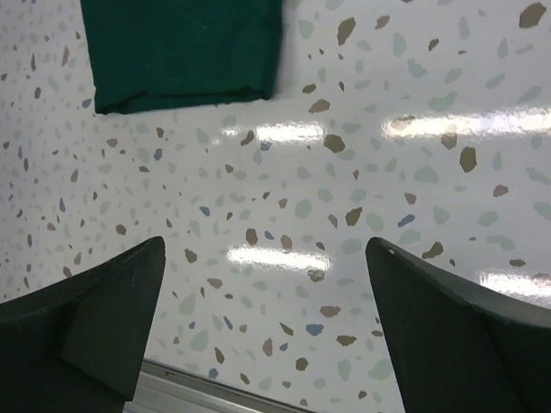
how far is the hand from the green cloth at pixel (177, 42) at the finger tips
Give it in inches.
12.4 in.
